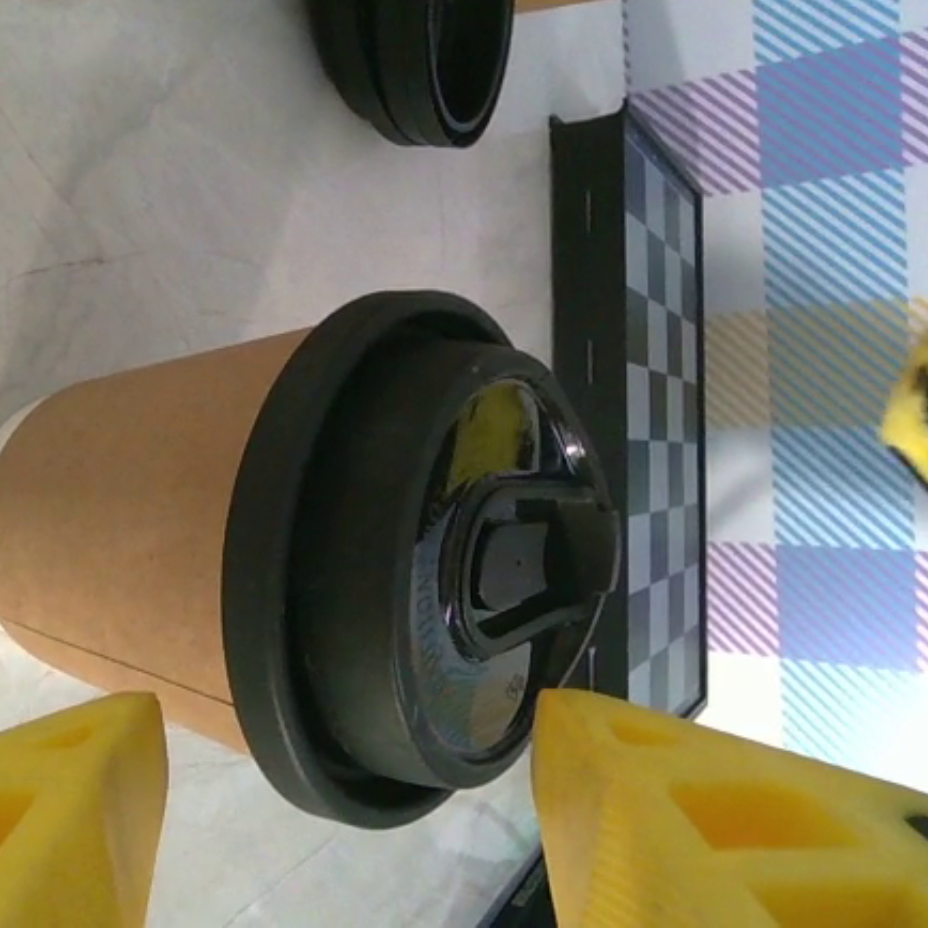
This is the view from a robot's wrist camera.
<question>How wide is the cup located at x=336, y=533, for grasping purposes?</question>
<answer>roughly 3.1 inches</answer>
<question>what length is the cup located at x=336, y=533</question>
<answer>roughly 4.3 inches</answer>
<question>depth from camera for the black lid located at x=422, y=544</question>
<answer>roughly 4.6 inches</answer>
